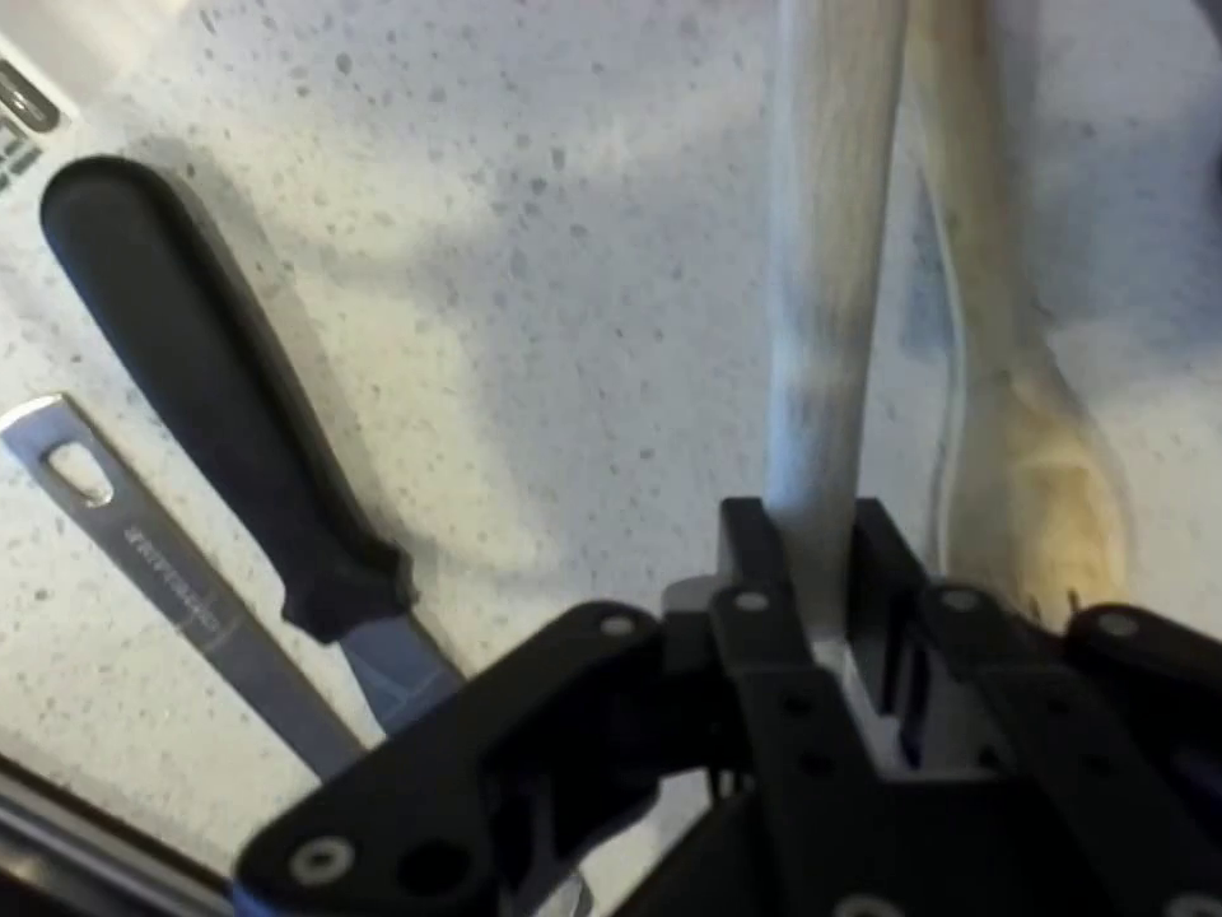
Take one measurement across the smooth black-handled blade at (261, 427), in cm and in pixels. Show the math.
True span ~ 3.0 cm
Edges: (199, 468), (304, 400)
Apparent span = sqrt((304 - 199)**2 + (468 - 400)**2) = 125 px
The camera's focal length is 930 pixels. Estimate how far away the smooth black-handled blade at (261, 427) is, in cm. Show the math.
Depth = focal length * true span / apparent span = 930 * 3.0 / 125 = 22.3 cm
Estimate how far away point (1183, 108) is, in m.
0.245
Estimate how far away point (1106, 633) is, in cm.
11.7
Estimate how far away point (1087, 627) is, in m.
0.119
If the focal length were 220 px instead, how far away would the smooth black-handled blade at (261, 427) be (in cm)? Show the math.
Depth = focal length * true span / apparent span = 220 * 3.0 / 125 = 5.3 cm
